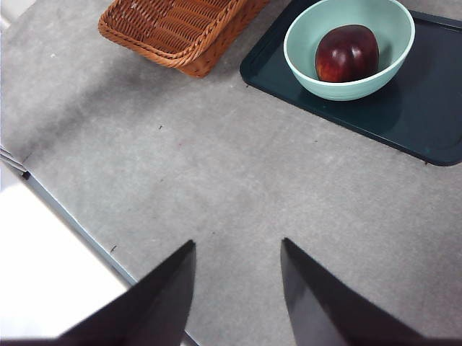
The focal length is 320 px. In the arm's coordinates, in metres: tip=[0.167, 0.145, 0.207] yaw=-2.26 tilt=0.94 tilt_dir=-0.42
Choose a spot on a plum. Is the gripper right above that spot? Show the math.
Plum: at (346, 54)
Spot straight below the gripper: (310, 311)
Offset right in the image ≈ 0.067 m
Offset up in the image ≈ 0.217 m
Image right, in the arm's axes = (cos(yaw), sin(yaw)) = (cos(-2.26), sin(-2.26)) = (-0.636, -0.772)
Image up, in the arm's axes = (-sin(yaw), cos(yaw)) = (0.772, -0.636)
Move = offset right × image right + offset up × image up = 0.067 × (-0.636, -0.772) + 0.217 × (0.772, -0.636) = (0.125, -0.190) m
Target = tip + move = (0.167, 0.145) + (0.125, -0.190) = (0.292, -0.045) m
Length of the move = √(0.125² + (-0.190)²) = 0.227 m
Lined up (within 0.02 m)? 0.227 ≥ 0.02, so no
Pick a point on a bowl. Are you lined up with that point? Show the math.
Bowl: at (338, 87)
Spot straight below the gripper: (310, 311)
Offset right in the image ≈ 0.054 m
Offset up in the image ≈ 0.179 m
Image right, in the arm's axes = (cos(yaw), sin(yaw)) = (cos(-2.26), sin(-2.26)) = (-0.636, -0.772)
Image up, in the arm's axes = (-sin(yaw), cos(yaw)) = (0.772, -0.636)
Move = offset right × image right + offset up × image up = 0.054 × (-0.636, -0.772) + 0.179 × (0.772, -0.636) = (0.104, -0.156) m
Target = tip + move = (0.167, 0.145) + (0.104, -0.156) = (0.271, -0.011) m
Length of the move = √(0.104² + (-0.156)²) = 0.187 m
Lined up (within 0.02 m)? 0.187 ≥ 0.02, so no
